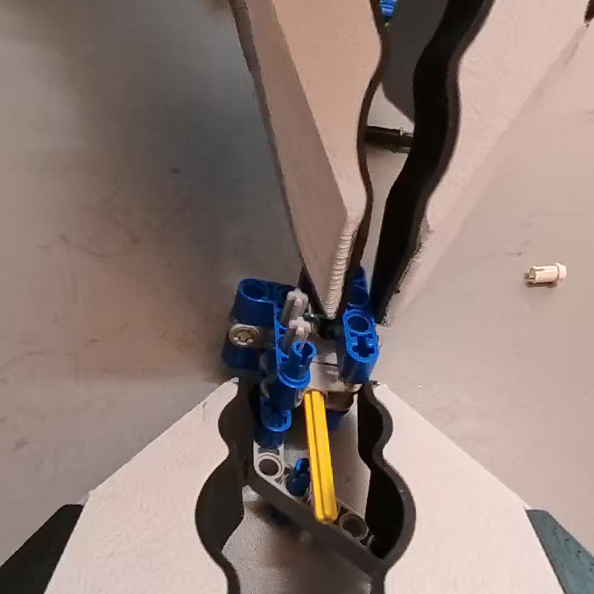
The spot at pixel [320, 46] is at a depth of 0.113 m.
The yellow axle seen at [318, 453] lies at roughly 0.123 m from the camera.
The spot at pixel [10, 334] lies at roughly 0.160 m from the camera.
